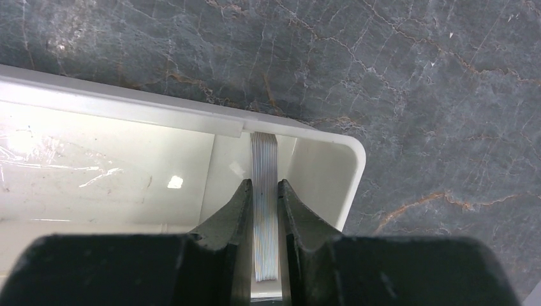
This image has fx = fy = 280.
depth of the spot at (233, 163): 184 millimetres
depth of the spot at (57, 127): 145 millimetres
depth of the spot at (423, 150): 236 millimetres
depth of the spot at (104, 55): 144 millimetres
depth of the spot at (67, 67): 141 millimetres
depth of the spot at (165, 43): 151 millimetres
